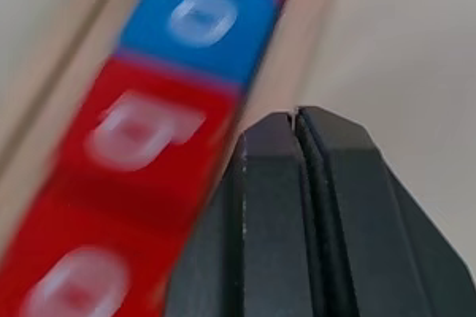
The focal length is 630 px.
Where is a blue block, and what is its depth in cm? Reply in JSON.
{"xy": [203, 22], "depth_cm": 14.2}
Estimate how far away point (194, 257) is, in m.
0.065
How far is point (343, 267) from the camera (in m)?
0.063
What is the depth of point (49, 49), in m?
0.151
